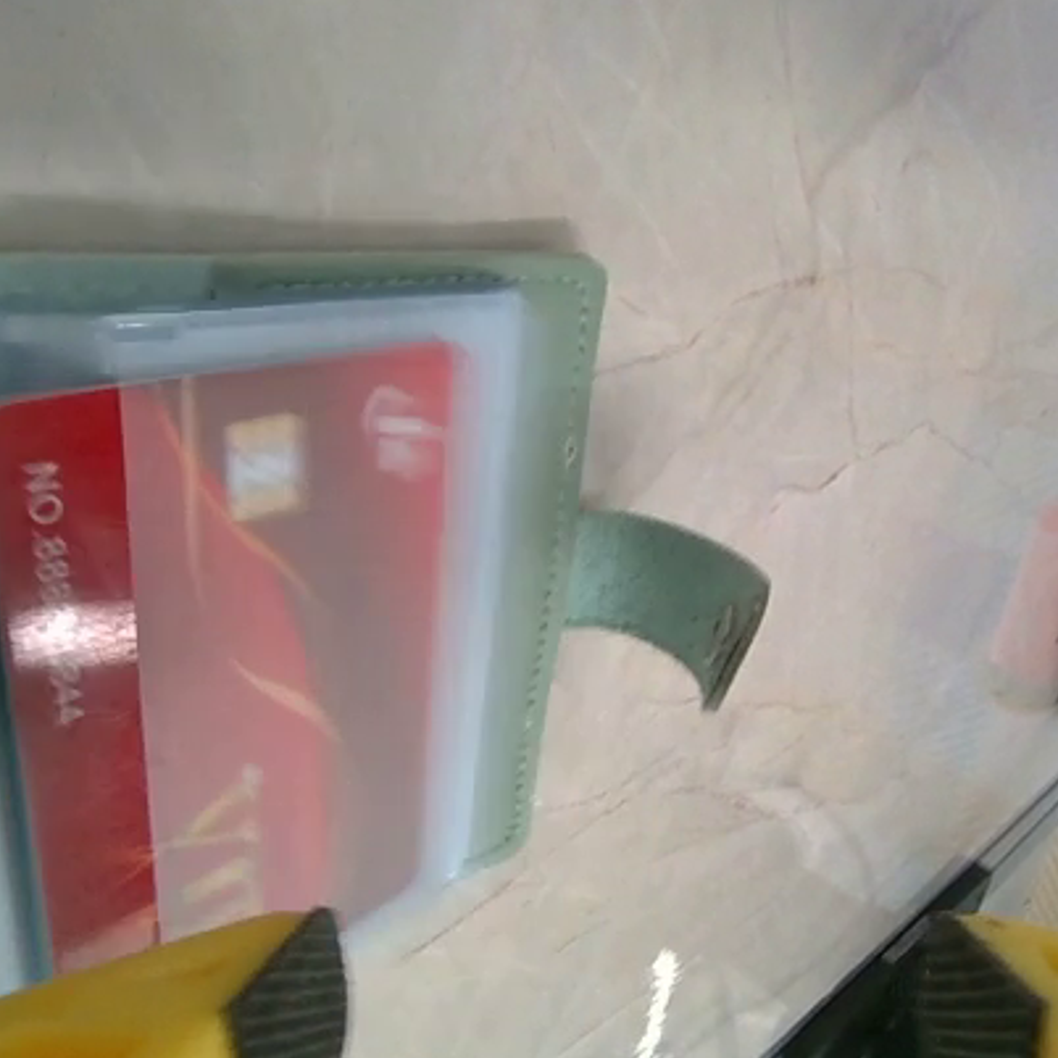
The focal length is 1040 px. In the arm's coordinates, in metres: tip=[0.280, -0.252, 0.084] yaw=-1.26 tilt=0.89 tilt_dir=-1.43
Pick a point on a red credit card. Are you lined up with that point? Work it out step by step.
Red credit card: at (217, 546)
Spot straight below the gripper: (272, 713)
Error right in the image: about -0.002 m
Error up in the image: about 0.025 m
Image right, in the arm's axes = (cos(yaw), sin(yaw)) = (cos(-1.26), sin(-1.26)) = (0.306, -0.952)
Image up, in the arm's axes = (-sin(yaw), cos(yaw)) = (0.952, 0.306)
Move = error right * image right + error up * image up = -0.002 * (0.306, -0.952) + 0.025 * (0.952, 0.306) = (0.023, 0.010) m
Goal = tip + move = (0.280, -0.252) + (0.023, 0.010) = (0.303, -0.242) m
Distance to move = sqrt(0.023^2 + 0.010^2) = 0.025 m
Lined up (within 0.02 m)? 0.025 >= 0.02, so no
